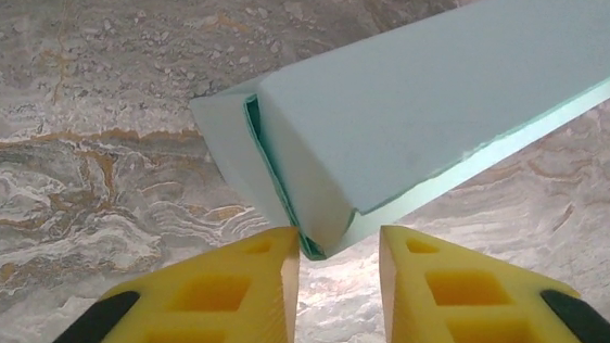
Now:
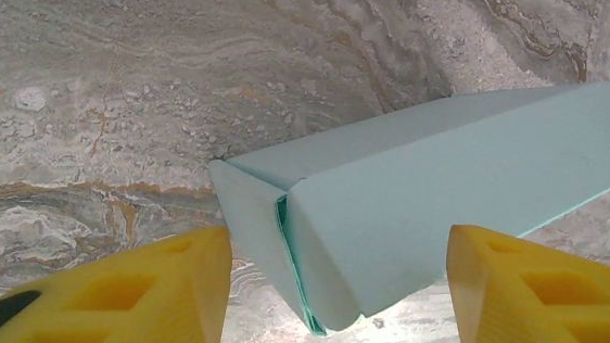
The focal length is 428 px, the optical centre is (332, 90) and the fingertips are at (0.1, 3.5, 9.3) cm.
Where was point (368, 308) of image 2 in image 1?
[364, 204]
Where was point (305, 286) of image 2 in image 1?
[291, 199]
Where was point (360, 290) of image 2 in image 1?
[351, 183]
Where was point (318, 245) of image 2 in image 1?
[295, 138]
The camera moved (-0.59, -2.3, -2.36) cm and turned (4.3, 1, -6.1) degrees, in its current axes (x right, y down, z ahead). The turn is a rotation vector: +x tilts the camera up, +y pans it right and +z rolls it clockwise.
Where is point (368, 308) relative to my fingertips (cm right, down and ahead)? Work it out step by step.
Match in image 1: (364, 204)
Lens distortion: small
Corrected for the turn = (364, 204) rotated by (-4.3, -1, 6.1) degrees = (343, 241)
Parallax in y = 241 - 308 = -67 px
Pixels from centre = 241 - 90 = 151 px
Depth = (focal length · move down - pixels from centre · move ahead) / parallax = (428 · (-2.3) - 151 · (-2.36)) / (-67) = (-984.4 - (-356.36)) / (-67) = -628.04 / (-67) = 9.4 cm
Right of the camera = (x - centre x) · depth / focal length = (368 - 332) · 9.4 / 428 = 0.8 cm
Down from the camera = (y - centre y) · depth / focal length = (308 - 90) · 9.4 / 428 = 4.8 cm
Offset = (right, down, depth) - fingertips = (0.8, 4.8, 9.4) - (0.1, 3.5, 9.3) = (0.7, 1.3, 0.1) cm
Between the fingers? maybe
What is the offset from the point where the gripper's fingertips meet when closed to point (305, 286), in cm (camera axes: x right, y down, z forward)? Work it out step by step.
Match in image 1: (291, 199)
Lens distortion: small
Corrected for the turn = (291, 199) rotated by (-4.3, -1, 6.1) degrees = (269, 229)
Parallax in y = 229 - 286 = -57 px
Pixels from centre = 229 - 90 = 139 px
Depth = (focal length · move down - pixels from centre · move ahead) / parallax = (428 · (-2.3) - 139 · (-2.36)) / (-57) = (-984.4 - (-328.04)) / (-57) = -656.36 / (-57) = 11.5 cm
Right of the camera = (x - centre x) · depth / focal length = (305 - 332) · 11.5 / 428 = -0.7 cm
Down from the camera = (y - centre y) · depth / focal length = (286 - 90) · 11.5 / 428 = 5.3 cm
Offset = (right, down, depth) - fingertips = (-0.7, 5.3, 11.5) - (0.1, 3.5, 9.3) = (-0.8, 1.8, 2.2) cm
Between the fingers? no
